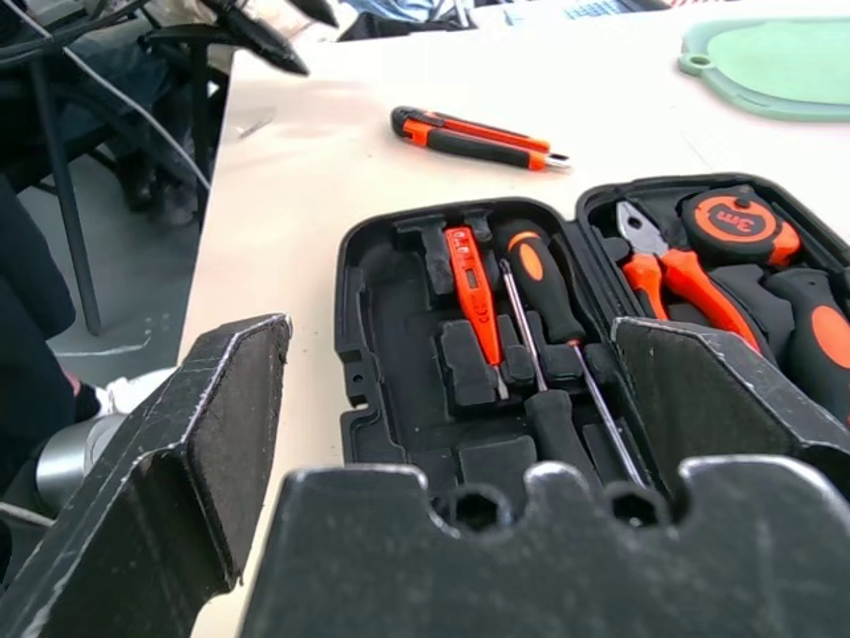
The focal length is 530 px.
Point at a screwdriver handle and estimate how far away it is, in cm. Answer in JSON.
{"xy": [538, 275], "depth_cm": 29.8}
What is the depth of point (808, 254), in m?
0.31
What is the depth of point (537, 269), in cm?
30.0
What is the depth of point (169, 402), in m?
0.06
